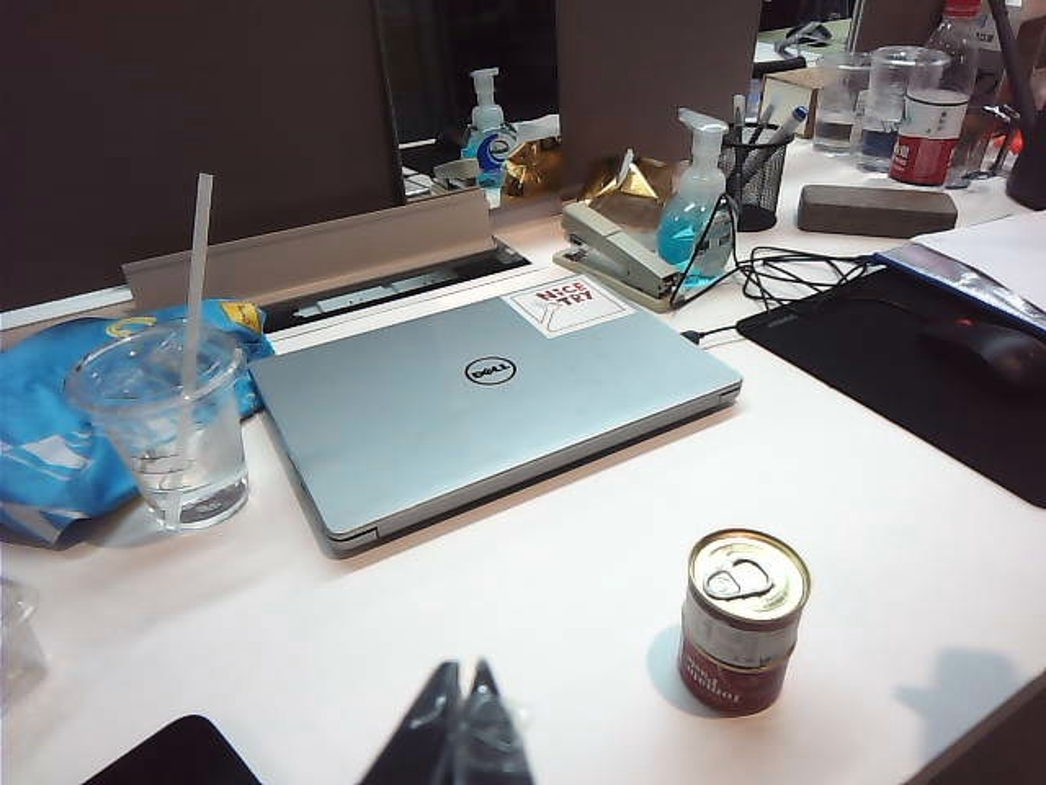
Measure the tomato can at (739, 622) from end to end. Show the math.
Physical size ≈ 8.6 cm
Edge pixels: (722, 711), (757, 533)
Size in the image = √((757 - 722)² + (711 - 533)²) = 181 px
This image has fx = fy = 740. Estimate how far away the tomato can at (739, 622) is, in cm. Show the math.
Depth = focal length × physical size / size in the image = 740 × 8.6 / 181 = 35.2 cm
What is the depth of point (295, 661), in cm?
38.7
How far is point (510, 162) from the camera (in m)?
0.936
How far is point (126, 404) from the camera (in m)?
0.405
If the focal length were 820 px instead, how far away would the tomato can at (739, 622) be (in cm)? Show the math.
Depth = focal length × physical size / size in the image = 820 × 8.6 / 181 = 39.0 cm
